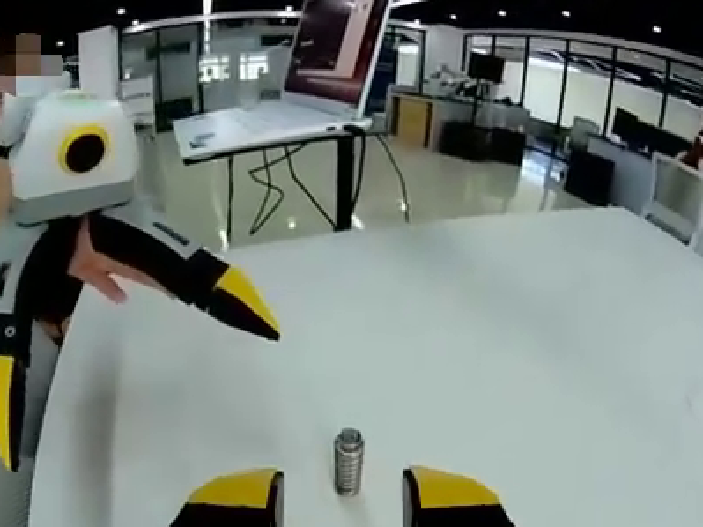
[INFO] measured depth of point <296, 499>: 19.1 cm
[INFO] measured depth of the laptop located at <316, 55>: 60.3 cm
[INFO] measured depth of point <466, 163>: 474.0 cm
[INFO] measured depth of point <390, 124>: 543.9 cm
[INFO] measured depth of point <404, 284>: 41.8 cm
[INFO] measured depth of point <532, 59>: 486.9 cm
